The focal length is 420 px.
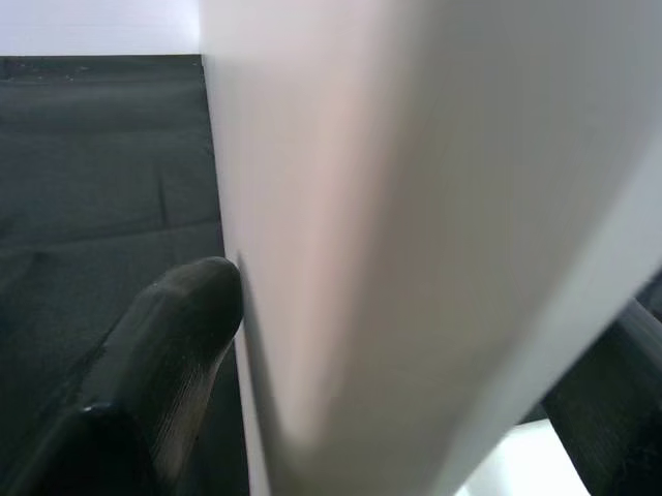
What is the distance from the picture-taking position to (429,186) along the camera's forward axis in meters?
0.044

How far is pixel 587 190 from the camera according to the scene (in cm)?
5.0

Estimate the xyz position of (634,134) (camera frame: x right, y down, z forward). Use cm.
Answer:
(3.3, -1.2, 4.6)

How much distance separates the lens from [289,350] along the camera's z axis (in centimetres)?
6.1

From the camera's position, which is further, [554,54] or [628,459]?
[628,459]

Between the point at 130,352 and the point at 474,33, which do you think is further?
the point at 130,352

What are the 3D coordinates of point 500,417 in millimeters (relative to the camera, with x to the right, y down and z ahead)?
(28, 29, 71)

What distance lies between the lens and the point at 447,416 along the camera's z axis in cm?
6.6

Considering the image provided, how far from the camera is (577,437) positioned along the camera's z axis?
0.068 metres

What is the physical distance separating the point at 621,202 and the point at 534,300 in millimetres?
17

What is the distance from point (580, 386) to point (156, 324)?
6.9 cm

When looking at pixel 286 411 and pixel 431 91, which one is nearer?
pixel 431 91

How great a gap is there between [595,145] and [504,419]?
48mm

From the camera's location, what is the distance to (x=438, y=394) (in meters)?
0.063

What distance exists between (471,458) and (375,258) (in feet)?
0.165

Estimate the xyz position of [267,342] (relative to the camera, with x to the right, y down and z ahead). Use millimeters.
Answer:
(-12, 16, 70)

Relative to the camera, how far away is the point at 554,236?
5.3cm

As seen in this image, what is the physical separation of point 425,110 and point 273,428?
0.057 meters

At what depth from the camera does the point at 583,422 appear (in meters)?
0.068

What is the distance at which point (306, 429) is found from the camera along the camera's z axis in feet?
0.208
